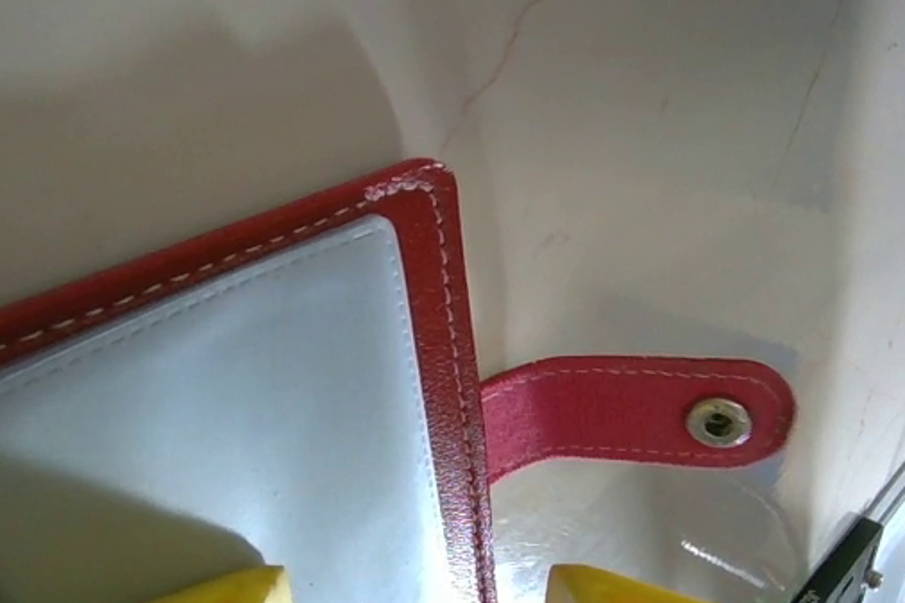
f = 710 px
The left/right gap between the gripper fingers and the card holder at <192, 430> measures 2.6 centimeters to the left.
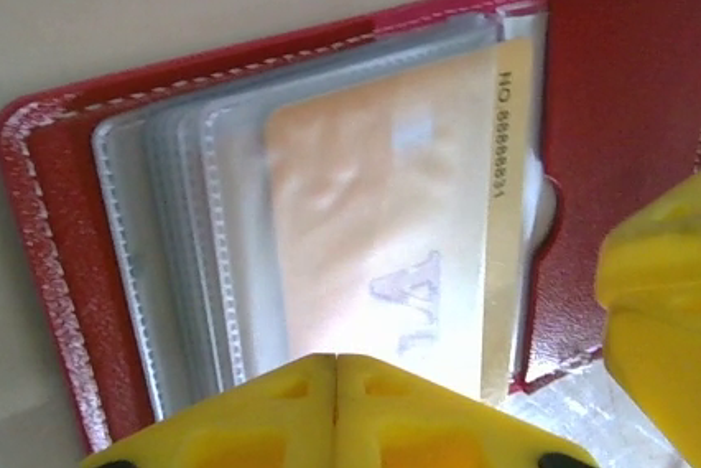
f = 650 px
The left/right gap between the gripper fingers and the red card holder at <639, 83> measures 6.8 centimeters to the right.
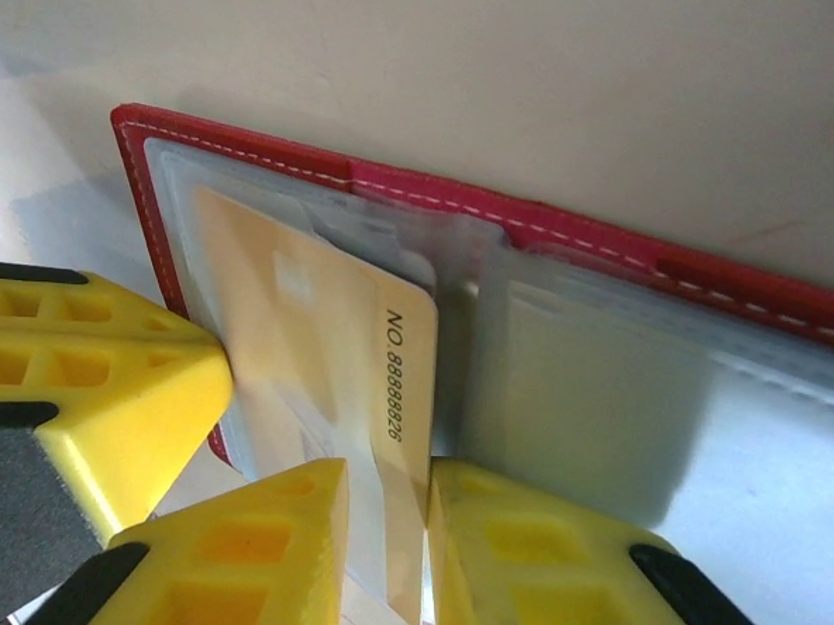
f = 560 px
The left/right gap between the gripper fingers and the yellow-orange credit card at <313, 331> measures 1.3 centimeters to the left.
